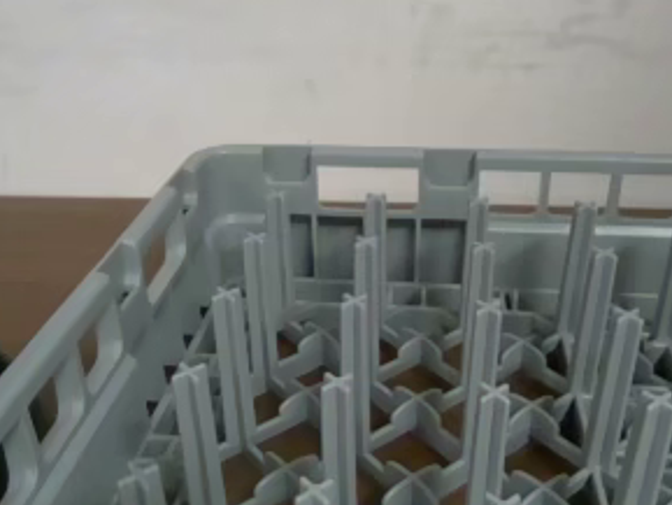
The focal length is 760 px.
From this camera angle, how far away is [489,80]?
0.580 m

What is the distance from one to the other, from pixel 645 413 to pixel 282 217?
25.9cm

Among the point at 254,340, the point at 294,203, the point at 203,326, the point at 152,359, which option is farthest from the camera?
the point at 294,203

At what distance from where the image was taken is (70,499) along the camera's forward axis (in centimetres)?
27.2

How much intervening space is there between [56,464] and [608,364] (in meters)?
0.220

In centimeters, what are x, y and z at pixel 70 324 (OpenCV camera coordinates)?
(-9.9, 2.7, 28.0)

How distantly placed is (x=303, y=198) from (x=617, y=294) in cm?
19.7

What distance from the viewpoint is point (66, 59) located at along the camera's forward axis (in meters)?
0.606

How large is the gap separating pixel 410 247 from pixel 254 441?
17.3 cm

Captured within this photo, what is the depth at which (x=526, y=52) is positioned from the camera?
0.568m

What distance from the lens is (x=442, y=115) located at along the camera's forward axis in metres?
0.596

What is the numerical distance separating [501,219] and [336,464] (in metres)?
0.231

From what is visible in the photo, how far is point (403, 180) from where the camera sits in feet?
2.074

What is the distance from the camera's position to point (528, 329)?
430 millimetres

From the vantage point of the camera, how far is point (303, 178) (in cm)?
45.6

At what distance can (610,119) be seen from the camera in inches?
23.00

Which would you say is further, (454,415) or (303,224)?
(303,224)

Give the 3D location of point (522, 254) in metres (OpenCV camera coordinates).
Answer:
(0.111, 0.002, 0.452)

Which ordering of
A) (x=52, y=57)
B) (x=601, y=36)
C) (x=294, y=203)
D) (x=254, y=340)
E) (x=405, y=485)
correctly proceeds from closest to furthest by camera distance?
1. (x=405, y=485)
2. (x=254, y=340)
3. (x=294, y=203)
4. (x=601, y=36)
5. (x=52, y=57)

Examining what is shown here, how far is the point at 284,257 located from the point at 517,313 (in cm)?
14.2

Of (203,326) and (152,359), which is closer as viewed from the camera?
(152,359)

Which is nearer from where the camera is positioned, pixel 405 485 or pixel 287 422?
pixel 405 485

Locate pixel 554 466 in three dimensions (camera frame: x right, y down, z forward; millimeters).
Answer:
(98, 96, 335)
